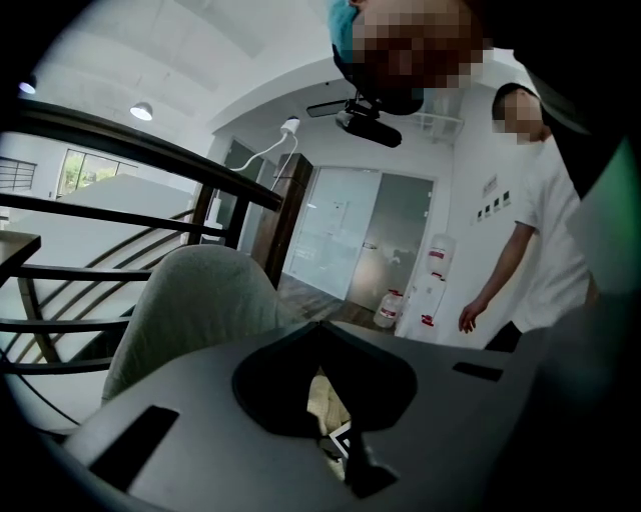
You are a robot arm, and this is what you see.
closest to lens, the spot at pixel (x=431, y=246) or the spot at pixel (x=445, y=193): spot at pixel (x=431, y=246)
the spot at pixel (x=311, y=198) depth (m): 2.98
camera range to the spot at pixel (x=423, y=136) (m): 1.98
estimated depth of the spot at pixel (x=214, y=166) (m): 0.40
estimated 3D distance, the spot at pixel (x=431, y=246) to the spot at pixel (x=311, y=198) (m): 2.31
the spot at pixel (x=281, y=136) camera range (m): 3.06
the spot at pixel (x=445, y=193) → the spot at pixel (x=214, y=166) length (m): 2.80
the spot at pixel (x=257, y=282) observed depth (m): 0.40
